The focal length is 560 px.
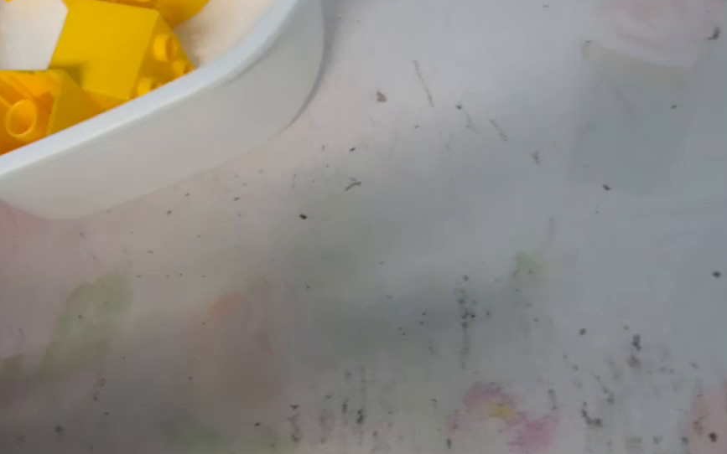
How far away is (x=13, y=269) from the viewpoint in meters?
0.219

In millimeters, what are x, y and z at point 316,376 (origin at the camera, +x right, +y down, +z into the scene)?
(-17, 49, 196)

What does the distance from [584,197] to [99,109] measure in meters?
0.170

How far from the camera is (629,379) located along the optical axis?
0.190 m

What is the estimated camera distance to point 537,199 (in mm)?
210

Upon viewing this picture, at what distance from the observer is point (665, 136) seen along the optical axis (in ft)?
0.702

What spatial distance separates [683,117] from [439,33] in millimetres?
81

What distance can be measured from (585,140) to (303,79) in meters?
0.094

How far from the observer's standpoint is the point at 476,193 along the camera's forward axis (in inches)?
8.37

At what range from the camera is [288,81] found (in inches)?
7.83

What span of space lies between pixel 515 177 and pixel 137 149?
12.5 cm

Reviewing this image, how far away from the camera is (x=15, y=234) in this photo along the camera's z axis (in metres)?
0.224

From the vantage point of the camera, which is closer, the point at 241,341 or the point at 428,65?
the point at 241,341

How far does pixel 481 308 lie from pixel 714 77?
96mm

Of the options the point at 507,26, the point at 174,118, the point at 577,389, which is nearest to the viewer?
the point at 174,118

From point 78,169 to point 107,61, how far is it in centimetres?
4.7

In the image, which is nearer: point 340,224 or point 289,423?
point 289,423

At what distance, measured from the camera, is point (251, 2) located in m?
0.243

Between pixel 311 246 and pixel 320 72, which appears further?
pixel 320 72

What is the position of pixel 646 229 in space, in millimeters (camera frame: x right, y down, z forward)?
(83, 3, 205)

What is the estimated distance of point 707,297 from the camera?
0.196 m

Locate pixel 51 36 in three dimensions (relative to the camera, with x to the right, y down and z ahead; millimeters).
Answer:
(-141, -81, 250)

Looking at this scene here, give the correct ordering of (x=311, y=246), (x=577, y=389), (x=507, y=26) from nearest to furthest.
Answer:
1. (x=577, y=389)
2. (x=311, y=246)
3. (x=507, y=26)
